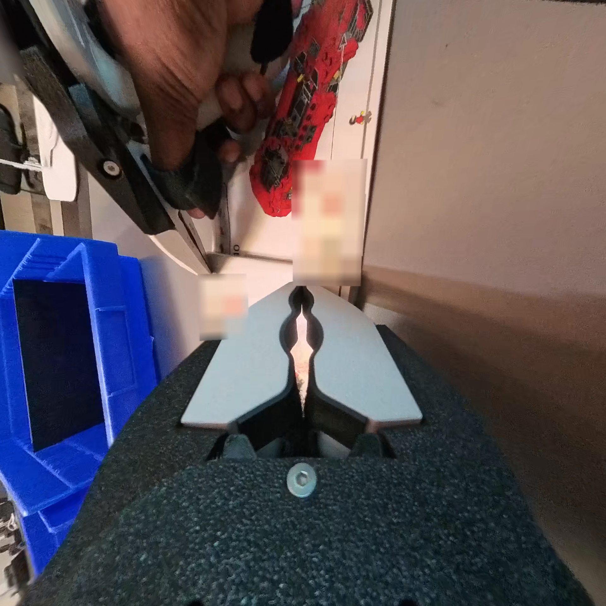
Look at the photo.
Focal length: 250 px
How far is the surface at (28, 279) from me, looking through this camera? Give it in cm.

29.5

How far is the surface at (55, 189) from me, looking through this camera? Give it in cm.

40.1

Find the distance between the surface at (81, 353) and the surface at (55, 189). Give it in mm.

277

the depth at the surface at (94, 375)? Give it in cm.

33.1

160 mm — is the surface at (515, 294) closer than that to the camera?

Yes.

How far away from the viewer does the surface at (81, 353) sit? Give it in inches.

12.8

